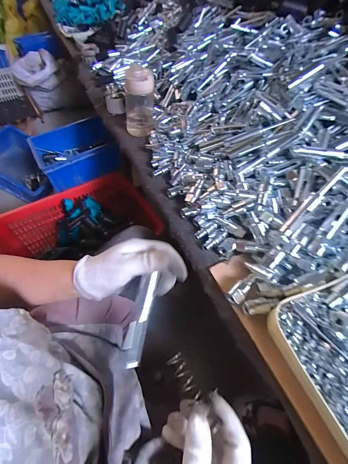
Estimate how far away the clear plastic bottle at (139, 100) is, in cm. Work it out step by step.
Opposite edges: (139, 64), (139, 137)
Actual size ≈ 18.6 cm
Size in pixels = 137 − 64 = 73 px
Focal length ≈ 220 px
Distance from the camera = focal length × actual size / size in pixels = 220 × 18.6 / 73 = 56.1 cm
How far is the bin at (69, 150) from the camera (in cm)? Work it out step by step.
Opposite edges: (38, 167), (114, 140)
Actual size ≈ 34.6 cm
Size in pixels = √((114 − 38)² + (167 − 140)²) = 81 px
Distance from the camera = focal length × actual size / size in pixels = 220 × 34.6 / 81 = 94.0 cm
